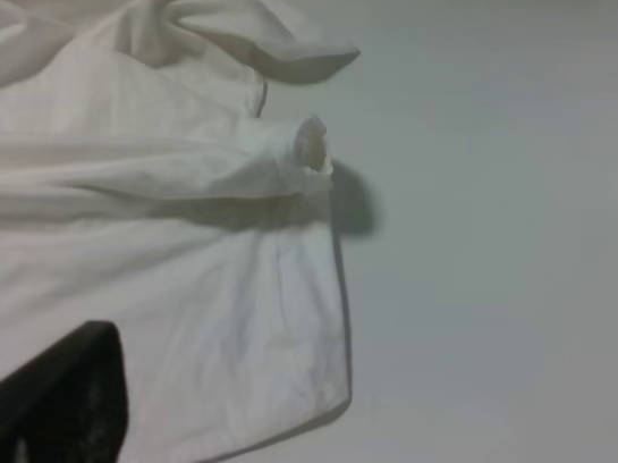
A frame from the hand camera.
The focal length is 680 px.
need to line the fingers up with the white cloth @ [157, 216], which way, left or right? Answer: left
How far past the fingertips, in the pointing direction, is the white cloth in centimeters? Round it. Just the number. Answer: 31
